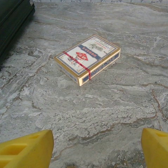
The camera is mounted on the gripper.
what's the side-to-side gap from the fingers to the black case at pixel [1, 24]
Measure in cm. It comes to 14.4 cm to the left.
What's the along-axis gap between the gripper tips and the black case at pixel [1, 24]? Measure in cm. 15.5 cm forward.
